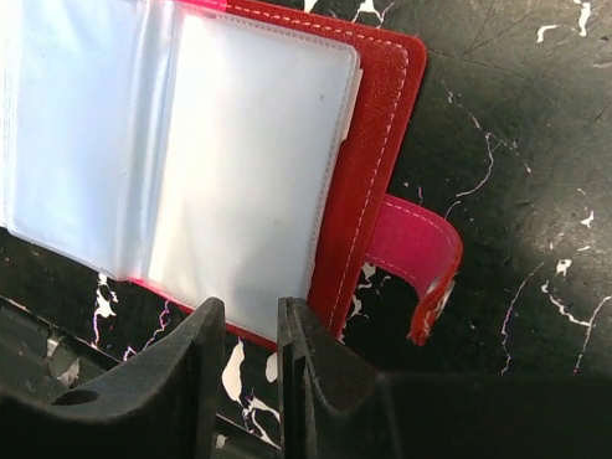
Guess how far point (595, 17) is from the lens.
Options: 7.4 cm | 11.5 cm
11.5 cm
What's the range from the camera to point (473, 164)?
Options: 29.0 cm | 63.7 cm | 6.0 cm | 13.2 cm
13.2 cm
Depth reading at point (266, 163)?
Options: 9.4 cm | 33.0 cm | 21.7 cm | 14.3 cm
14.3 cm
quick check: point (63, 371) or point (186, 204) closer to cam?
Options: point (63, 371) | point (186, 204)
point (186, 204)
Is point (442, 287) out past 20 cm from the camera?
Options: Yes | No
No
